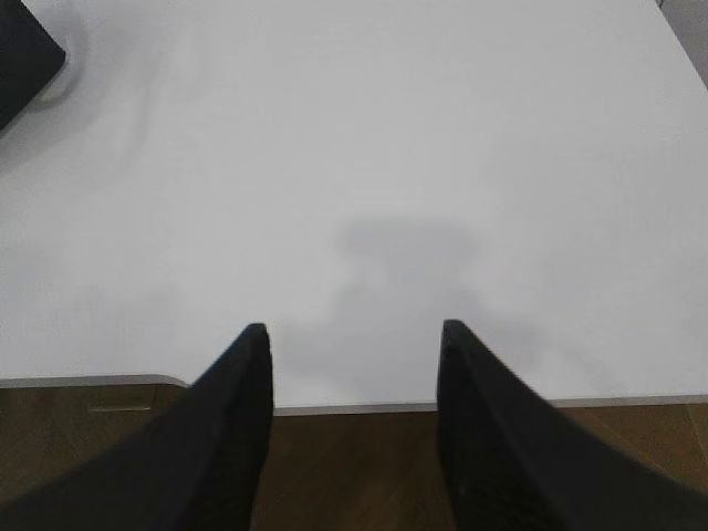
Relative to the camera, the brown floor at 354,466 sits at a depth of 1116 mm.
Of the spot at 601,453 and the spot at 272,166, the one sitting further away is the spot at 272,166.
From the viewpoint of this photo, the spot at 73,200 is 441 mm away.
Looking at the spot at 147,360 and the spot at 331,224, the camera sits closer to the spot at 147,360.
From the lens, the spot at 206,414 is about 83 mm away.
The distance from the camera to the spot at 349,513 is 1064 mm.
